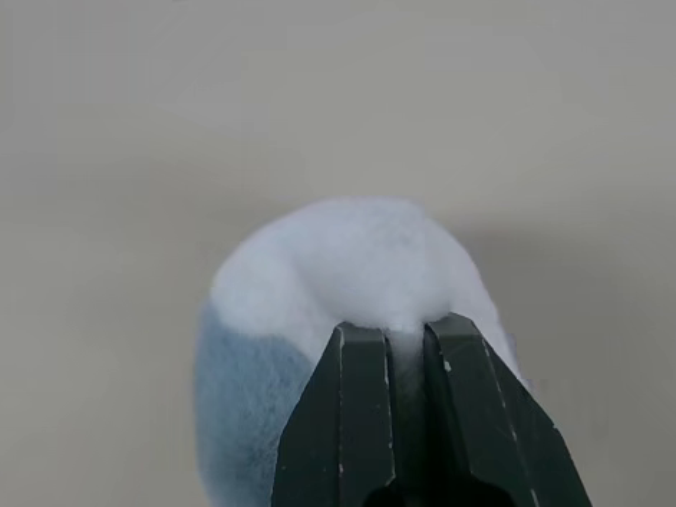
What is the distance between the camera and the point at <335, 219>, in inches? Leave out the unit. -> 4.2
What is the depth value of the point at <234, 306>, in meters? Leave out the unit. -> 0.102
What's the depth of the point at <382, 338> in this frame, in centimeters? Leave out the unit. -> 8.4
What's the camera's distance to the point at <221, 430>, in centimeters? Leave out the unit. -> 9.7
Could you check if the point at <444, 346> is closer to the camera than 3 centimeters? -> No
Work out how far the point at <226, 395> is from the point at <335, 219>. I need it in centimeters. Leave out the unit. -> 3.7
